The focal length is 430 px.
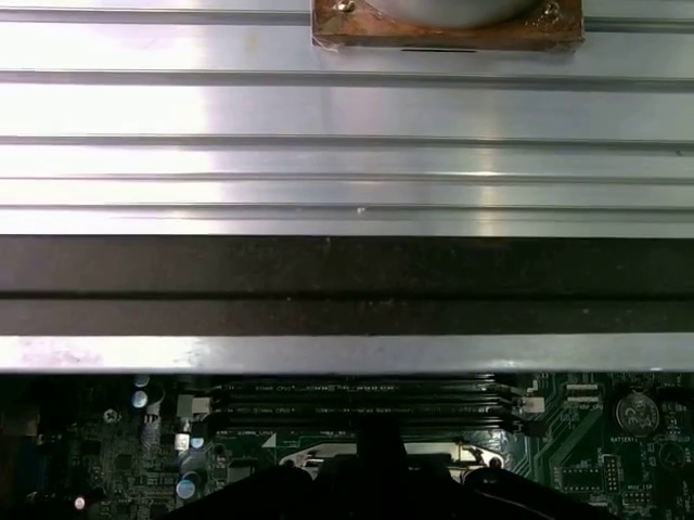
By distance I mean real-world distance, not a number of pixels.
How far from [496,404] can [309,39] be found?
223 mm

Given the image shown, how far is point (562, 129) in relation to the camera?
0.250 m

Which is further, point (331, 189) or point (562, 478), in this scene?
point (331, 189)

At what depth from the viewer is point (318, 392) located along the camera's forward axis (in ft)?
0.645

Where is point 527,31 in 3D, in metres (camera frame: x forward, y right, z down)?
(0.246, 0.104, -0.135)

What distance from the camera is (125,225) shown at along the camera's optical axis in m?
0.236

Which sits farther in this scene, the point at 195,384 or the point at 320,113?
the point at 320,113

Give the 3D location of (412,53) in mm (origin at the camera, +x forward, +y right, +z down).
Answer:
(251, 38, -125)

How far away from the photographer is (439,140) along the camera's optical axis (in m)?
0.247

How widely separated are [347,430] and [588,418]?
0.113 meters

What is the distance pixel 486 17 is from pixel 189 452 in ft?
0.901

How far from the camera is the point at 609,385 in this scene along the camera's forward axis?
0.664 feet

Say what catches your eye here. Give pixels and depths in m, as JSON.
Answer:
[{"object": "slatted metal table", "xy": [347, 108], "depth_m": 0.247}]

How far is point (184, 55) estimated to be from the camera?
9.71 inches

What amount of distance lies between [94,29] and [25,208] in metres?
0.111

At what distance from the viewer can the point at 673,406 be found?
202mm

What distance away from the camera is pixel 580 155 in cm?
25.0
